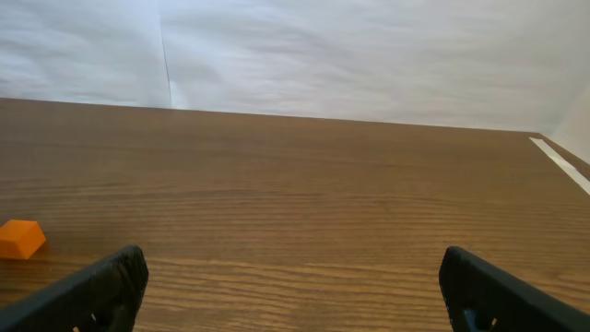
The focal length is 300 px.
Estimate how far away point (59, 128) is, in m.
0.520
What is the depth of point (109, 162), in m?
0.447
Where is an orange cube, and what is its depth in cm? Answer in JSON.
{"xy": [21, 233], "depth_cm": 28.8}
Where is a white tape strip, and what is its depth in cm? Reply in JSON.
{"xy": [566, 166], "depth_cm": 55.4}
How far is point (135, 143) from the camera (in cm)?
49.8
